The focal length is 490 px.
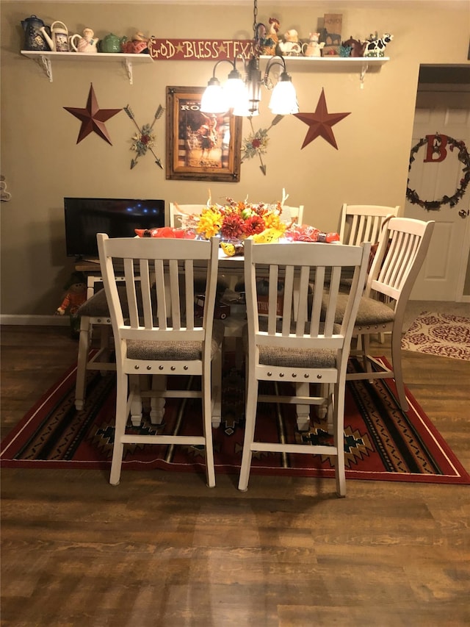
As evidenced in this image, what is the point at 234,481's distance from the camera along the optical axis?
6.73 ft

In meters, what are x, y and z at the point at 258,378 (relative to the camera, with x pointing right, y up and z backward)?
(0.09, -0.26, -1.95)

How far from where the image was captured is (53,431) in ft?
7.88

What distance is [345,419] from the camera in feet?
8.48

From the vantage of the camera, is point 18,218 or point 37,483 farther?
point 18,218

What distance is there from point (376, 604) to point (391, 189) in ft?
9.86

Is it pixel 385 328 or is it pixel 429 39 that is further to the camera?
pixel 429 39

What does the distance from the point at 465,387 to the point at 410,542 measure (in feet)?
5.07

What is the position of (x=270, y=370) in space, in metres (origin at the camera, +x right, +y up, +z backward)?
(0.14, -0.22, -1.92)

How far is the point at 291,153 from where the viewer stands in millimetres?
3693

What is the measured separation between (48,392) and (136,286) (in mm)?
819

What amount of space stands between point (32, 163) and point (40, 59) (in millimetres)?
739

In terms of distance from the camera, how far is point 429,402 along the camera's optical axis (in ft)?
9.21

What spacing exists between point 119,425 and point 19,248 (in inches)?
98.8

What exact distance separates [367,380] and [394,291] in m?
0.75

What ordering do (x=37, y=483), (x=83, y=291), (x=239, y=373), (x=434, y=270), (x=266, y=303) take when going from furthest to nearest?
(x=434, y=270), (x=83, y=291), (x=239, y=373), (x=266, y=303), (x=37, y=483)

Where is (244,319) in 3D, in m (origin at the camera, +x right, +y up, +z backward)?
(0.05, -0.03, -2.50)

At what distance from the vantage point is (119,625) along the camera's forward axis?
1398 mm

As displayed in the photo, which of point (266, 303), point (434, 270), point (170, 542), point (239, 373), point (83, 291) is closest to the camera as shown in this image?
point (170, 542)

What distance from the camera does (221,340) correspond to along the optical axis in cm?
227

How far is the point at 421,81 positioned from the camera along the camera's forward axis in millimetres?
4527

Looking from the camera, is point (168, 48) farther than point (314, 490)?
Yes

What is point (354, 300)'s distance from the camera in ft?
5.85
